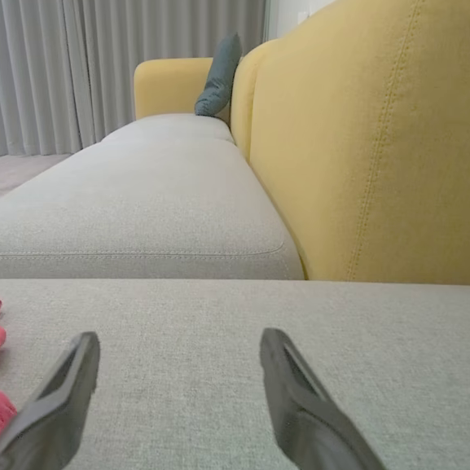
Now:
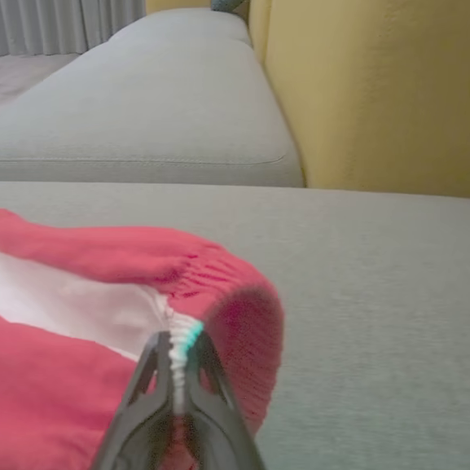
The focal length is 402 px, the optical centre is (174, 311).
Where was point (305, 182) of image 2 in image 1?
[306, 271]
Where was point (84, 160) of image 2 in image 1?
[72, 253]
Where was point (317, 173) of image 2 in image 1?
[317, 262]
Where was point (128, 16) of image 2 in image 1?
[119, 121]
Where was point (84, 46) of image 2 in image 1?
[78, 147]
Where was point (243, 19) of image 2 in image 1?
[226, 122]
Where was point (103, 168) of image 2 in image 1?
[93, 261]
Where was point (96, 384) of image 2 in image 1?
out of view
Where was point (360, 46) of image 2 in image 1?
[356, 137]
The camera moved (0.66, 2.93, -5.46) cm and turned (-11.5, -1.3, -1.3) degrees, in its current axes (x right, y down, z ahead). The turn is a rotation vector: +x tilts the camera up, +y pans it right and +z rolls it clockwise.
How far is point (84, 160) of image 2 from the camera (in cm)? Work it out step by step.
Match in image 1: (72, 253)
Lens distortion: small
Corrected for the turn = (72, 253) rotated by (11.5, 1.3, 1.3) degrees = (79, 165)
Parallax in x = 79 - 84 = -5 px, too small to triangulate
Depth by eye ≈ 57.6 cm
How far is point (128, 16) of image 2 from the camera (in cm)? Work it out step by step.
Match in image 1: (119, 121)
Lens distortion: small
Corrected for the turn = (119, 121) rotated by (11.5, 1.3, 1.3) degrees = (128, 10)
Parallax in y = 10 - 16 = -6 px, too small to triangulate
Depth by eye ≈ 315.9 cm
